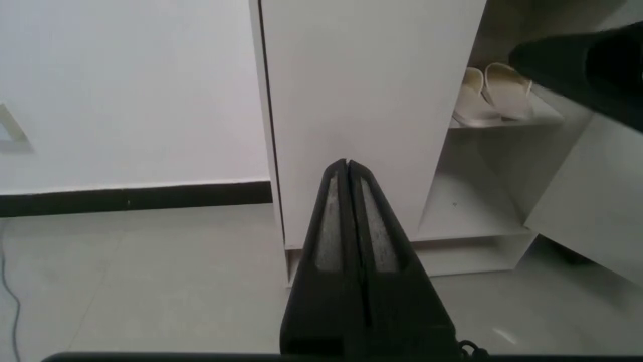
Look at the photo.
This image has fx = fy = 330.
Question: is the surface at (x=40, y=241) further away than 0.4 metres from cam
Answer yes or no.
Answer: Yes

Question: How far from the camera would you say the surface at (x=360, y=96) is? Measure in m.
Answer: It's roughly 0.47 metres from the lens.

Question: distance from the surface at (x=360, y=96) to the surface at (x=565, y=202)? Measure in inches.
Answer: Looks like 20 inches.

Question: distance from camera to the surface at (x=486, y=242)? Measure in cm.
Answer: Estimated at 88 centimetres.

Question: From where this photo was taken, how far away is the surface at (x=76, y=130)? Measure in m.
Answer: Roughly 0.80 metres from the viewpoint.

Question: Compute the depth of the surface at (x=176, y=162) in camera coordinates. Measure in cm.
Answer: 89 centimetres from the camera.

